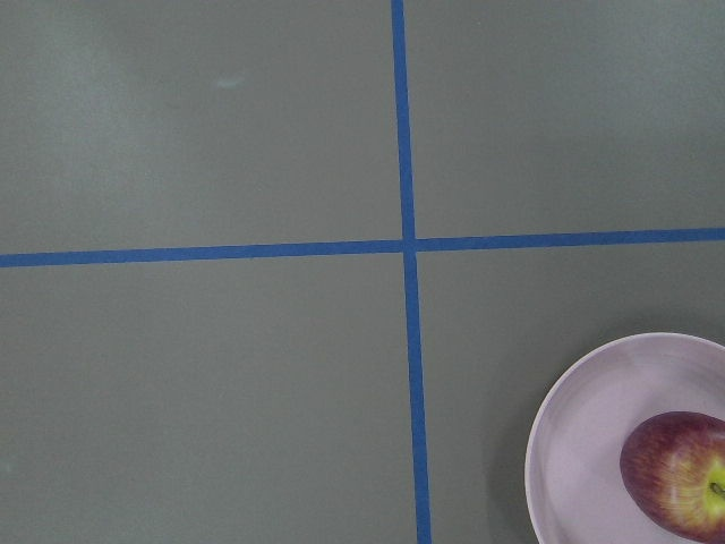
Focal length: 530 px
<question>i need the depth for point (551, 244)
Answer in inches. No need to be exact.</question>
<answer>16</answer>
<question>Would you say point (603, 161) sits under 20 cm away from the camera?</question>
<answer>No.</answer>
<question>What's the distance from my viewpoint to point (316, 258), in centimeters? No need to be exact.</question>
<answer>41</answer>
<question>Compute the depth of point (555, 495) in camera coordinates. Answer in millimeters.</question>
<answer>372</answer>
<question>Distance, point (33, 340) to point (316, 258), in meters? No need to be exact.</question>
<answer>0.23</answer>
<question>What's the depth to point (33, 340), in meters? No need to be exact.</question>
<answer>0.40</answer>
